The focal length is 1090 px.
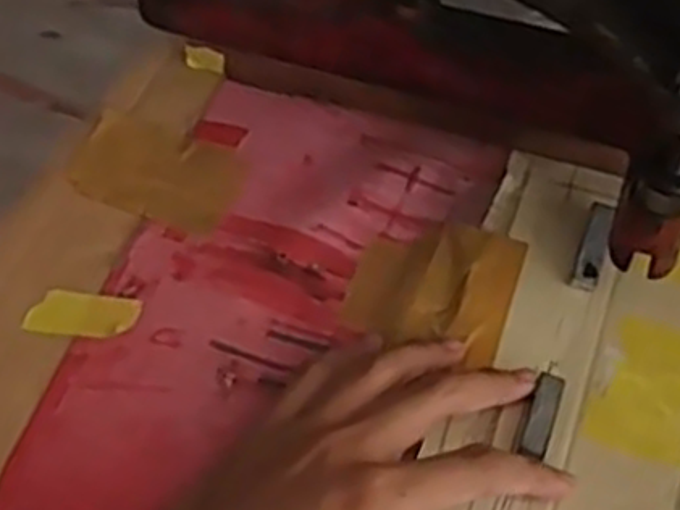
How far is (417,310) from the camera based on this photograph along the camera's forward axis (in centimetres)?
44.7

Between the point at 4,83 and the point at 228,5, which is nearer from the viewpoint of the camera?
the point at 228,5

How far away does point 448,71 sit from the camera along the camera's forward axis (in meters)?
0.48

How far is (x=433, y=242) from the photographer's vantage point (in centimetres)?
47.0

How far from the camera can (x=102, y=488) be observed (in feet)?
1.32

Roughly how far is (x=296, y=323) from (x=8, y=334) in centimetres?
11.6

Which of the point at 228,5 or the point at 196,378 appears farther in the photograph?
the point at 228,5

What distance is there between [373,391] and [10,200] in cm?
19.4

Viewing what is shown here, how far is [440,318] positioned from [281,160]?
0.11 metres

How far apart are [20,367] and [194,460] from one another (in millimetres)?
80

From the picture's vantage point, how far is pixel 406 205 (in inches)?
19.02

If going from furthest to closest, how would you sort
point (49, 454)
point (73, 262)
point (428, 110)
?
1. point (428, 110)
2. point (73, 262)
3. point (49, 454)

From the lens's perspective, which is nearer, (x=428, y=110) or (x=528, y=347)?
(x=528, y=347)

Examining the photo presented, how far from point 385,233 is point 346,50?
82 mm

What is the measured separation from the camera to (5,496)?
40.0cm

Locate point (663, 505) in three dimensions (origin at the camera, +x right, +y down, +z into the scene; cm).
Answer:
(11.8, 9.2, 39.9)

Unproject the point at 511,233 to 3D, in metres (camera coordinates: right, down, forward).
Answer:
(0.074, -0.009, 0.471)

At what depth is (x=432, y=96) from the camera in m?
0.49

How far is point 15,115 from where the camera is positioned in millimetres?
513

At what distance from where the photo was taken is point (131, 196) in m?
0.48

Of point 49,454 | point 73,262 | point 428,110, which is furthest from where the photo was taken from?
point 428,110

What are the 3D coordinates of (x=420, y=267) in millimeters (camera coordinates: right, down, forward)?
(34, 5, 462)
